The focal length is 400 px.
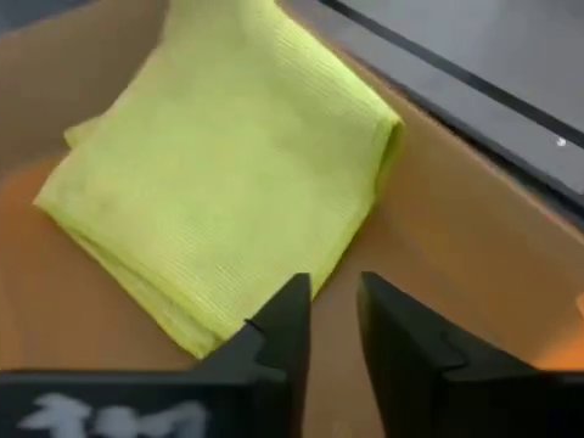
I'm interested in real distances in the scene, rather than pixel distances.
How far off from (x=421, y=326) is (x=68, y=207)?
7.24 inches

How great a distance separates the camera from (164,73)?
21.0cm

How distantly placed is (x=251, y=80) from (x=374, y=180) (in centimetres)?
8.0

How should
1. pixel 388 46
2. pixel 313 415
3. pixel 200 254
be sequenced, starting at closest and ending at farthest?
1. pixel 313 415
2. pixel 200 254
3. pixel 388 46

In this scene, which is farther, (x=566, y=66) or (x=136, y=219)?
(x=566, y=66)

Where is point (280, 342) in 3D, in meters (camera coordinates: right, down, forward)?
(-0.002, 0.021, 0.067)

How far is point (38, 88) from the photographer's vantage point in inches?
8.12

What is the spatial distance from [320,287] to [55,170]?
150mm

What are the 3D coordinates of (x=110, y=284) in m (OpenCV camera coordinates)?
(-0.085, 0.031, 0.185)

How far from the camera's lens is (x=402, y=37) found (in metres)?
1.805

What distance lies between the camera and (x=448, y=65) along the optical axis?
1.676 metres

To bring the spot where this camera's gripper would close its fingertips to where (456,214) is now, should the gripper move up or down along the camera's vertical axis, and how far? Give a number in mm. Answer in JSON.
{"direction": "up", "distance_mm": 21}

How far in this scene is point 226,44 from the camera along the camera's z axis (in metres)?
0.197

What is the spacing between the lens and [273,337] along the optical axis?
0.068 metres

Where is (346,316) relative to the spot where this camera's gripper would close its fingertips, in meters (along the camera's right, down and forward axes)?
(0.012, 0.023, 0.062)

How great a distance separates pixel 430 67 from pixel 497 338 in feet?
5.734

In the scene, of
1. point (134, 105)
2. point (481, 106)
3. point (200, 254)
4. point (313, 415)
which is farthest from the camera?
point (481, 106)

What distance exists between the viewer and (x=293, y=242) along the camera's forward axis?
183 millimetres

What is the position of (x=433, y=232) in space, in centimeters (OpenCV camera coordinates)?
(6.0, 0.6, 16.7)

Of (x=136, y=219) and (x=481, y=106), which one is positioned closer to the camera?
(x=136, y=219)

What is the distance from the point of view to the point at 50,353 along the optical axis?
0.169 meters

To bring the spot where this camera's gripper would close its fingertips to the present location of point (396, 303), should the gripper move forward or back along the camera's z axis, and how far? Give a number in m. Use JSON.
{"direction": "back", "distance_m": 0.025}

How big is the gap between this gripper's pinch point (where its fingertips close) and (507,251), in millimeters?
71

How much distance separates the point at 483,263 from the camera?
15.0cm

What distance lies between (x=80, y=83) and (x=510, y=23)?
6.996ft

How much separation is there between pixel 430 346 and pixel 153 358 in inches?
5.30

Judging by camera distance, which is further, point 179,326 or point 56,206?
point 56,206
